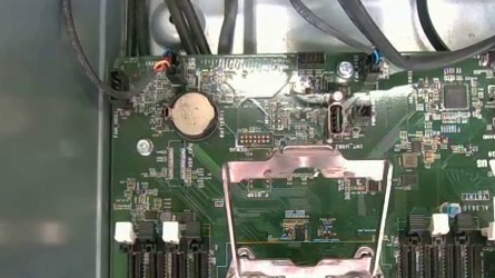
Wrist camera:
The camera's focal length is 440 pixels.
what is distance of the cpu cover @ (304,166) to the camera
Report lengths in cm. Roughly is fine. 19
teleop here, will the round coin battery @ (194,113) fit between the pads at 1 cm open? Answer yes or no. No.
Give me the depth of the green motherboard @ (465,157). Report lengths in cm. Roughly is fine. 20
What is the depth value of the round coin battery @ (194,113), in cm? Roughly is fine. 20
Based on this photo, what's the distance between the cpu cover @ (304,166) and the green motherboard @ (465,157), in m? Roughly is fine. 0.08
